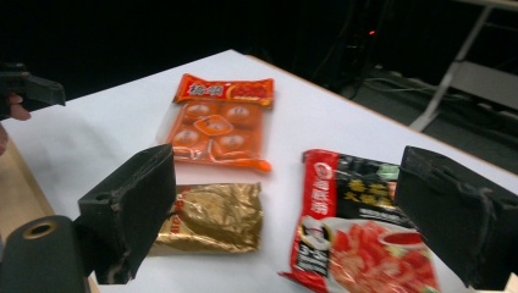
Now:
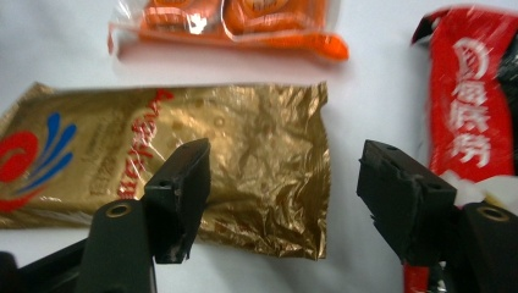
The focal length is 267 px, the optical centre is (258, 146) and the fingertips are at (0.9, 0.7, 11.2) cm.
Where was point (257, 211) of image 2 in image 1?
[232, 237]
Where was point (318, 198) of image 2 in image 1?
[256, 230]
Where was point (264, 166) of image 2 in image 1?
[234, 219]
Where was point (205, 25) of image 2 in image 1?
[200, 154]
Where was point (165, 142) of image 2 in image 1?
[189, 209]
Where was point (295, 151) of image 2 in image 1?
[247, 213]
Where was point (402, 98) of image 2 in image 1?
[297, 188]
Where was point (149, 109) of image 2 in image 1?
[180, 195]
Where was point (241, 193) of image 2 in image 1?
[225, 230]
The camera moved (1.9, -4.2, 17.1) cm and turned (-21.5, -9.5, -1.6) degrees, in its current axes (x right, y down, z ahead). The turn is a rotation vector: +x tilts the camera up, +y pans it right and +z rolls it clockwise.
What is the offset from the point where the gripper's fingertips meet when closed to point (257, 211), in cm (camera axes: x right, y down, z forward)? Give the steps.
Match in image 1: (232, 237)
Lens distortion: small
Without the rotation = (232, 237) rotated by (21.5, 9.5, 1.6) degrees = (276, 133)
Disparity in y = 133 - 211 = -78 px
Pixels from centre = 133 - 146 = -13 px
Depth = (focal length * move down - pixels from centre * move ahead) / disparity = (267 * (-4.2) - (-13) * 17.1) / (-78) = (-1121.4 - (-222.3)) / (-78) = -899.1 / (-78) = 11.5 cm
Right of the camera = (x - centre x) * depth / focal length = (257 - 258) * 11.5 / 267 = 0.0 cm
Down from the camera = (y - centre y) * depth / focal length = (211 - 146) * 11.5 / 267 = 2.8 cm
From the fingertips = (right, down, depth) - fingertips = (0.0, 2.8, 11.5) - (0.9, 0.7, 11.2) = (-0.9, 2.1, 0.3) cm
Between the fingers? no
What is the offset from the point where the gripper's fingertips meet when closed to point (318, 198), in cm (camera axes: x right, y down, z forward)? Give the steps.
Match in image 1: (256, 230)
Lens distortion: small
Without the rotation = (256, 230) rotated by (21.5, 9.5, 1.6) degrees = (299, 128)
Disparity in y = 128 - 198 = -70 px
Pixels from centre = 128 - 146 = -18 px
Depth = (focal length * move down - pixels from centre * move ahead) / disparity = (267 * (-4.2) - (-18) * 17.1) / (-70) = (-1121.4 - (-307.8)) / (-70) = -813.6 / (-70) = 11.6 cm
Right of the camera = (x - centre x) * depth / focal length = (318 - 258) * 11.6 / 267 = 2.6 cm
Down from the camera = (y - centre y) * depth / focal length = (198 - 146) * 11.6 / 267 = 2.3 cm
From the fingertips = (right, down, depth) - fingertips = (2.6, 2.3, 11.6) - (0.9, 0.7, 11.2) = (1.7, 1.6, 0.4) cm
Between the fingers? maybe
